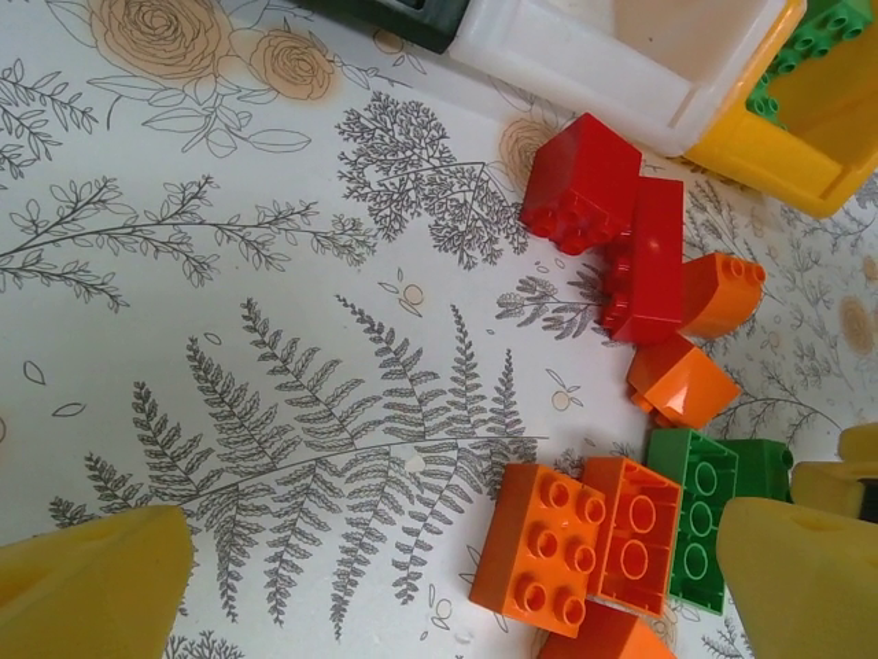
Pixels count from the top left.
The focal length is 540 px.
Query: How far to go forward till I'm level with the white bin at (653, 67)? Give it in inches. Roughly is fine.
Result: 7 in
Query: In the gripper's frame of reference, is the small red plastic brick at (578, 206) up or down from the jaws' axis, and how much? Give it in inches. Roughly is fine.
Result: 1 in up
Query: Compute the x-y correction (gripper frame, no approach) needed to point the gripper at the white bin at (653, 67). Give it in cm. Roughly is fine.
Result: 8 cm to the right, then 7 cm up
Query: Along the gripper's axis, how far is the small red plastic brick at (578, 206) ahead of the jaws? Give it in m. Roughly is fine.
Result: 0.13 m
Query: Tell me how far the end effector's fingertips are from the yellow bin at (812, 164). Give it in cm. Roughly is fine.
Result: 28 cm
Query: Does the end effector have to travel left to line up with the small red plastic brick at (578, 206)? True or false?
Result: False
